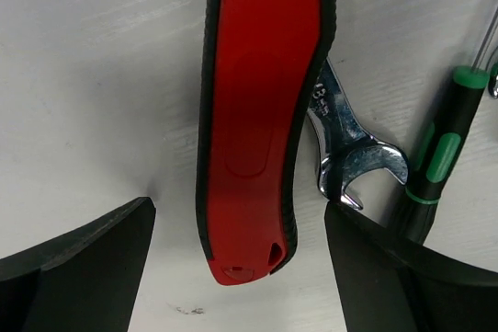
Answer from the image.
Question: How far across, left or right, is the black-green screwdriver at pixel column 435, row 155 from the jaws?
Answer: right 69 mm

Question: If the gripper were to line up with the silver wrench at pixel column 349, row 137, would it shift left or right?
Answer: right

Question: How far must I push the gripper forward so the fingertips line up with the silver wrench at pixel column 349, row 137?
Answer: 7 mm

